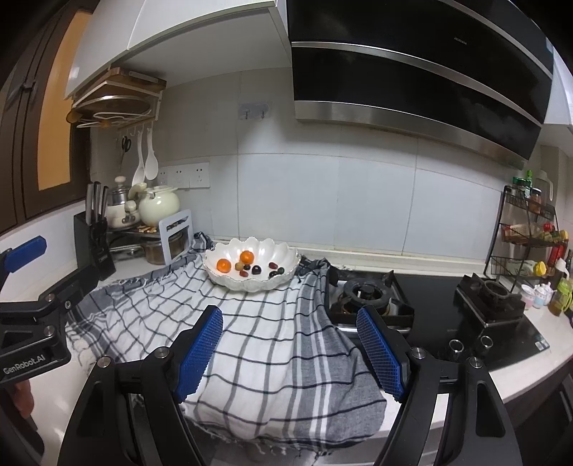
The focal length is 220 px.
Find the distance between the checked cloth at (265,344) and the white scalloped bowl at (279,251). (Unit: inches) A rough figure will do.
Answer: Approx. 14 inches
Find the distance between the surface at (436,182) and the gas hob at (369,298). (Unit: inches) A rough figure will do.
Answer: Approx. 19 inches
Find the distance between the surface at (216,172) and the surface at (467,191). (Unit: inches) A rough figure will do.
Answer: Approx. 36 inches
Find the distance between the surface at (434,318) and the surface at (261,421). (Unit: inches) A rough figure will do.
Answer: Approx. 18 inches
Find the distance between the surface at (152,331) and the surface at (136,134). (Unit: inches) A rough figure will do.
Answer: Approx. 27 inches
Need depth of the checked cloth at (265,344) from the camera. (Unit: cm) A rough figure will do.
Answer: Approx. 40 centimetres
